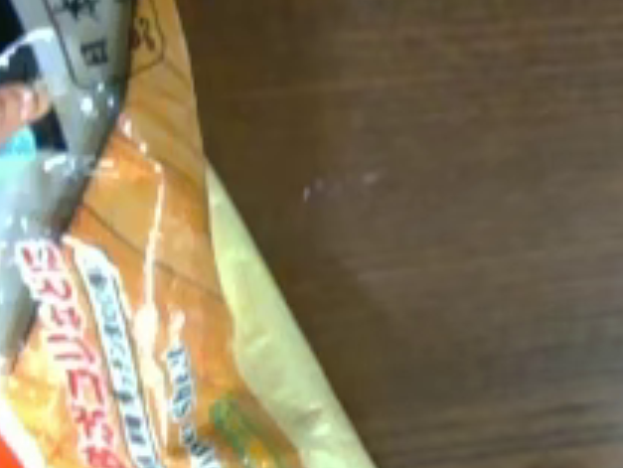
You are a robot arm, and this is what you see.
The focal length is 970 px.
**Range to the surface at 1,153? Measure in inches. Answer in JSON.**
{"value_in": 5.3}

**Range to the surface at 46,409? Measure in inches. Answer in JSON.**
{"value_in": 6.6}

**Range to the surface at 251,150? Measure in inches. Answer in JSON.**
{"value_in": 6.7}

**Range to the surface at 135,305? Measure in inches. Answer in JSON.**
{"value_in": 5.9}

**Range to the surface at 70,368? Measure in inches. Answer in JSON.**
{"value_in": 6.3}

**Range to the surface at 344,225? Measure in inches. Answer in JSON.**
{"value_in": 6.8}

